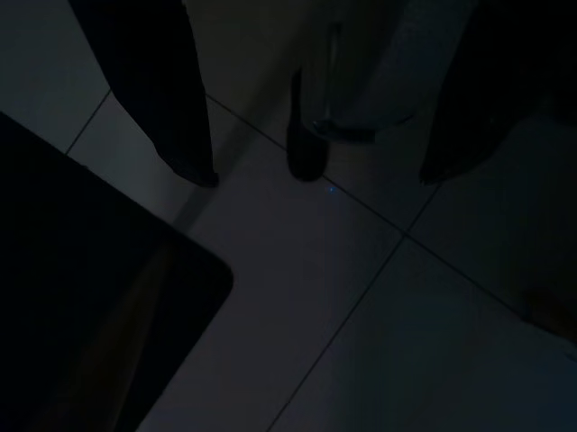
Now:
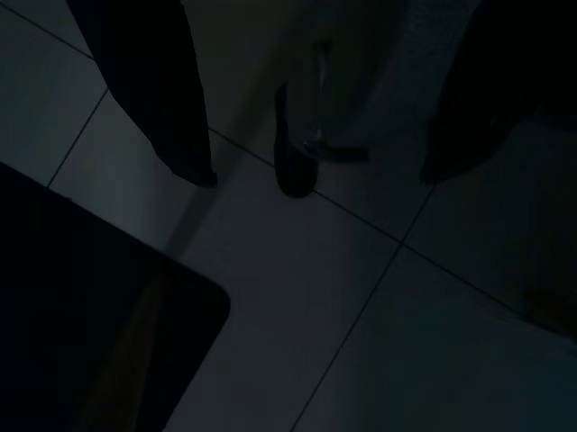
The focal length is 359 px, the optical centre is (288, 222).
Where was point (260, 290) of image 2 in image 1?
[263, 269]
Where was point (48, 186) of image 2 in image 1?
[66, 153]
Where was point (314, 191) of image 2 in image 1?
[323, 176]
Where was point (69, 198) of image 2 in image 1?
[85, 166]
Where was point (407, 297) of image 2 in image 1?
[407, 288]
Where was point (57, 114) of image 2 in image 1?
[79, 84]
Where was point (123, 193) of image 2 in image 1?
[138, 165]
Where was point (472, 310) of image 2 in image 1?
[471, 306]
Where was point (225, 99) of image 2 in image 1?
[243, 80]
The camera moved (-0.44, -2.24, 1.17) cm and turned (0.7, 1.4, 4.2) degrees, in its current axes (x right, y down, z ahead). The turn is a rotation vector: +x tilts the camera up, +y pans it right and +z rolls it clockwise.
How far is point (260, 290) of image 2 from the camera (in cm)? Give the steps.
Match in image 1: (263, 269)
Lens distortion: small
With the camera's turn undone = (263, 269) rotated by (-0.7, -1.4, -4.2) degrees = (258, 276)
Parallax in y = 276 - 290 = -14 px
Pixels from centre = 276 - 222 = 54 px
Depth = (focal length × move down - pixels from centre × move ahead) / parallax = (359 × (-2.24) - 54 × 1.17) / (-14) = (-804.16 - 63.18) / (-14) = -867.34 / (-14) = 62.0 cm
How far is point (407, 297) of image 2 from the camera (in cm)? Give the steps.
Match in image 1: (407, 288)
Lens distortion: small
With the camera's turn undone = (407, 288) rotated by (-0.7, -1.4, -4.2) degrees = (402, 283)
Parallax in y = 283 - 297 = -14 px
Pixels from centre = 283 - 222 = 61 px
Depth = (focal length × move down - pixels from centre × move ahead) / parallax = (359 × (-2.24) - 61 × 1.17) / (-14) = (-804.16 - 71.37) / (-14) = -875.53 / (-14) = 62.5 cm
